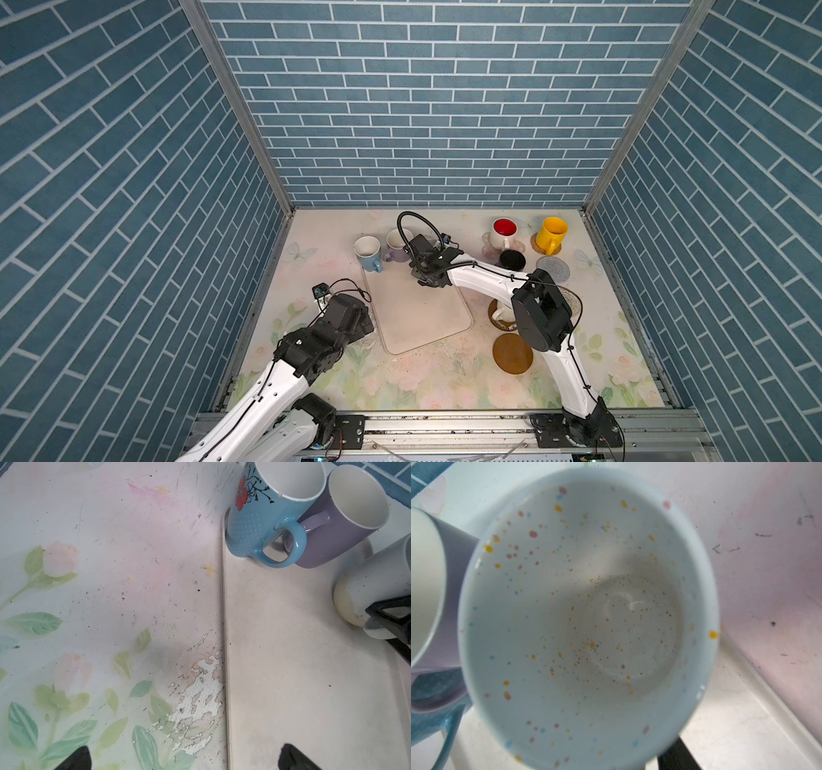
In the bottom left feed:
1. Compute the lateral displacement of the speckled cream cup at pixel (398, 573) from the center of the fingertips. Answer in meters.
right by 0.235 metres
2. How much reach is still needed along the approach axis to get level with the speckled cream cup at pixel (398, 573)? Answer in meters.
0.157 metres
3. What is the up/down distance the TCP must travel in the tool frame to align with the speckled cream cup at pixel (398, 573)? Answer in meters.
up by 0.052 metres
